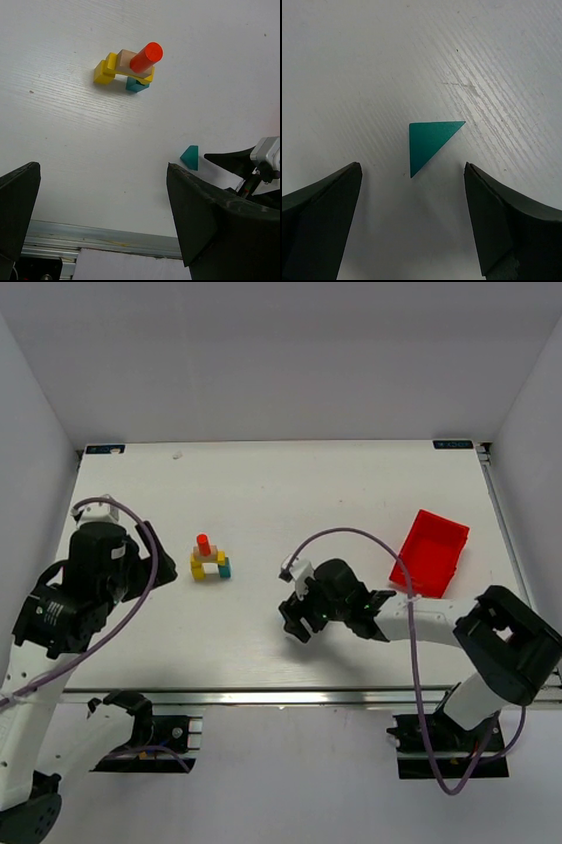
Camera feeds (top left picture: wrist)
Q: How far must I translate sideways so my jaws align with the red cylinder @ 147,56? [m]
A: Right 0.048 m.
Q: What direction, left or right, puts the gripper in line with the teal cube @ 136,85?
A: Right.
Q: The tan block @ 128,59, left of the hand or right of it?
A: Right.
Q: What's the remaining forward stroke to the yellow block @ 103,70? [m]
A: 0.228 m.
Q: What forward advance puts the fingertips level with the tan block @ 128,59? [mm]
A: 210 mm.
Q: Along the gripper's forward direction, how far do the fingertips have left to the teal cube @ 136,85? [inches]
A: 9.3 in.
